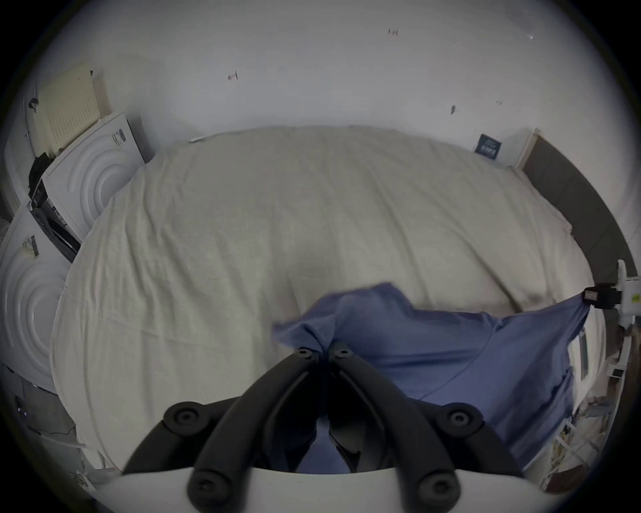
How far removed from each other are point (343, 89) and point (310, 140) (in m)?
0.33

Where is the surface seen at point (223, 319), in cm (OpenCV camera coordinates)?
(-13.0, 8.3, 22.3)

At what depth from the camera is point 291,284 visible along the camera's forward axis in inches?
9.96

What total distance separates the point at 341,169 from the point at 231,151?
36.8cm

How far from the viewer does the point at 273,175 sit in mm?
406

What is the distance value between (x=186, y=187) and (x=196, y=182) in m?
0.03

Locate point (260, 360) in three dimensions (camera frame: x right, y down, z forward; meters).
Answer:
(-0.072, 0.122, 0.197)

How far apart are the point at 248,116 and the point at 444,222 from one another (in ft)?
2.88

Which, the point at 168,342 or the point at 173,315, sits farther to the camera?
the point at 173,315

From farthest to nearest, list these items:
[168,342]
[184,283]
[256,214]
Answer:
1. [256,214]
2. [184,283]
3. [168,342]

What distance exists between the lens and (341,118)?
68.2cm

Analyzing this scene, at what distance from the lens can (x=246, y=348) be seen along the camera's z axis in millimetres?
204

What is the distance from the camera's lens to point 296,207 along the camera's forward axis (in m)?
0.34

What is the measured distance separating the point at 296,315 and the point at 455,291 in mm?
243

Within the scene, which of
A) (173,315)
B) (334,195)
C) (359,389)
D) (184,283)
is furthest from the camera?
(334,195)

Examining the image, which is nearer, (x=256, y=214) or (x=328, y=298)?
(x=328, y=298)

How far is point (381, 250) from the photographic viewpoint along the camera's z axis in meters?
0.28

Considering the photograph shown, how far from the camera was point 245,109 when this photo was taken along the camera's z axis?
64.1 centimetres

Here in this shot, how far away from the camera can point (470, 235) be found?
310 mm

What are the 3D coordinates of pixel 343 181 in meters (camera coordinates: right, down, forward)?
(0.049, -0.165, 0.391)

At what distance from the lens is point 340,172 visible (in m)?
0.41

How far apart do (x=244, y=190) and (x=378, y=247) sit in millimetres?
299

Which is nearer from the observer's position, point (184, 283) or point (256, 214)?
point (184, 283)
